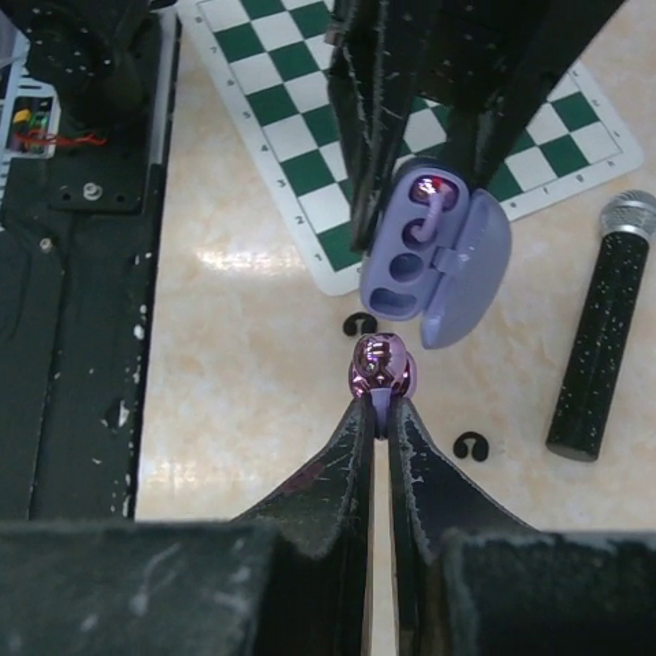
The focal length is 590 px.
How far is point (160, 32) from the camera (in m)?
0.520
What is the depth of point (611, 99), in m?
0.571
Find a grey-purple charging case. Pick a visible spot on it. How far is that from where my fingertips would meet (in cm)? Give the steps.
Where the fingertips would meet: at (385, 413), depth ≈ 14.9 cm
Grey-purple charging case: at (438, 276), depth ≈ 22.5 cm
Forward = object depth − fingertip depth = 22.5 − 14.9 = 7.6 cm
Right of the fingertips ≈ 1.8 cm
Down from the fingertips ≈ -4.1 cm
Total distance = √(forward² + right² + down²) = √(7.6² + 1.8² + (-4.1)²) = 8.8 cm
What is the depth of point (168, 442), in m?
0.421
